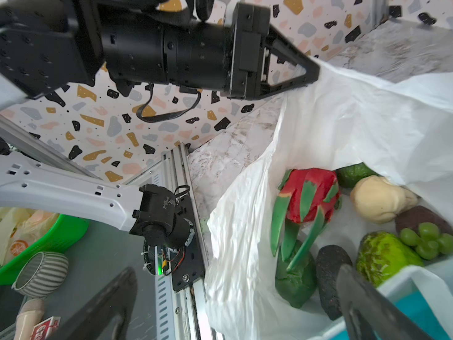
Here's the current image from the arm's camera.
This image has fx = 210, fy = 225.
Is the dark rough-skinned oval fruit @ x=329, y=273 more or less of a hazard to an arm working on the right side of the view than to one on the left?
more
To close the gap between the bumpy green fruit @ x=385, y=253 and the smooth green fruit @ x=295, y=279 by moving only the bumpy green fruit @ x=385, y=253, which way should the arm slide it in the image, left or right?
left
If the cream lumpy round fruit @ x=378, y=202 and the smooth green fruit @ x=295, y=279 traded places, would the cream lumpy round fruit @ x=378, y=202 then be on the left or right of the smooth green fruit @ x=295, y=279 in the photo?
left
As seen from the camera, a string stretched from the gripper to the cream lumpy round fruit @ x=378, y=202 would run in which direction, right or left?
right
